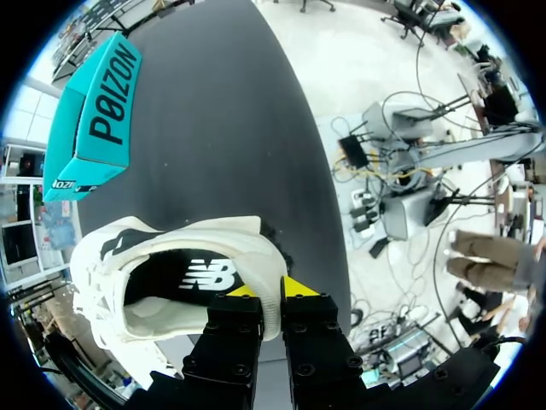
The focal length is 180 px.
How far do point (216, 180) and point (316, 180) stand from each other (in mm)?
176

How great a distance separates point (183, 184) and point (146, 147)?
138 mm

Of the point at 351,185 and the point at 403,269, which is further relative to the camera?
the point at 403,269

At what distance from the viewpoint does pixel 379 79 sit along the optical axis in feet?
3.381

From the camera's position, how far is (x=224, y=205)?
306 mm

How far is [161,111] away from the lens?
0.296 m

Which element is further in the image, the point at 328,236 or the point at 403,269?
the point at 403,269

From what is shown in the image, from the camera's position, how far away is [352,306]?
1098 mm

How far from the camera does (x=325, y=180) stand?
1.000 feet

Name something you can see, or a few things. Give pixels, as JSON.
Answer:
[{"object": "shoe", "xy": [170, 257]}]

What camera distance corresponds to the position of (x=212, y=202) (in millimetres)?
306

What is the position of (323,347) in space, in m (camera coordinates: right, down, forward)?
(0.020, 0.056, 0.055)

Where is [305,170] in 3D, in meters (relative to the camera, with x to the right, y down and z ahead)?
(0.056, -0.068, 0.304)

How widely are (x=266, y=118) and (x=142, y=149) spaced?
0.276 m

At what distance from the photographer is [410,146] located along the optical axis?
0.704m

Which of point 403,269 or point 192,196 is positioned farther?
point 403,269

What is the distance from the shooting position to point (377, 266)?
1078 millimetres

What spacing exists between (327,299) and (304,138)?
281 mm
